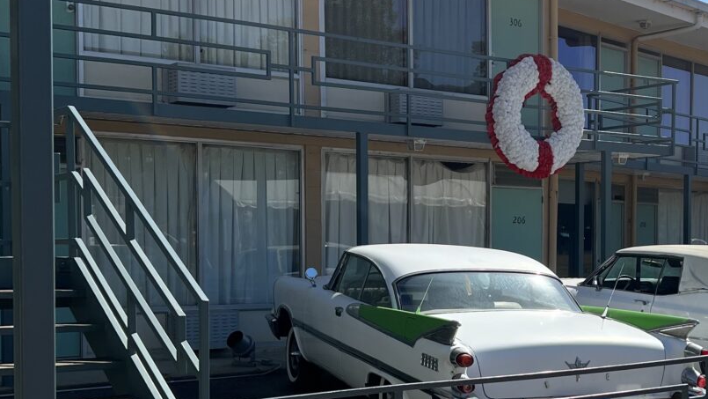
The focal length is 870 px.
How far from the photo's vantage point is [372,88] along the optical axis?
11019 mm

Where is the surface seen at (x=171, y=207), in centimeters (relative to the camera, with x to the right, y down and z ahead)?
(-224, 10, 1081)

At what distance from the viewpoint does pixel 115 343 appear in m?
5.31

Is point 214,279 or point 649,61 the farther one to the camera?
point 649,61

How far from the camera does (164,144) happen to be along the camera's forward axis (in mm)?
10747

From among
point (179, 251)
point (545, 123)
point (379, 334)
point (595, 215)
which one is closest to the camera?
point (379, 334)

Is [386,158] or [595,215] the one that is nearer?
[386,158]

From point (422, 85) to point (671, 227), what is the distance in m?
8.95

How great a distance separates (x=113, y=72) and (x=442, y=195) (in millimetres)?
5153

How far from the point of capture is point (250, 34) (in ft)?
36.4

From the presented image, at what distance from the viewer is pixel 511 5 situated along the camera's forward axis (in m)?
13.4

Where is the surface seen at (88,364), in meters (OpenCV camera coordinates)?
(-1.59, 0.99, 5.33)

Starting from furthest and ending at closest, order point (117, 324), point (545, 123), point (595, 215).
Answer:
point (595, 215)
point (545, 123)
point (117, 324)

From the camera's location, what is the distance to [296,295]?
28.2ft

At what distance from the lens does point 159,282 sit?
494cm

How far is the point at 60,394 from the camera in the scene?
8613mm

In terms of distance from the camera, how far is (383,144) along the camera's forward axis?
1238 centimetres

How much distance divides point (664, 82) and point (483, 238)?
12.2 ft

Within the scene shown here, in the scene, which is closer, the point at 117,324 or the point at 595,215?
the point at 117,324

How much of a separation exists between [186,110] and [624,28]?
35.0 ft

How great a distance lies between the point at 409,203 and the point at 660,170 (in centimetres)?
560

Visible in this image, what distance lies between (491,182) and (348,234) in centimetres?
256

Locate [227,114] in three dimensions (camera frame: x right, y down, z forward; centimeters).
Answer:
(-141, -95, 977)
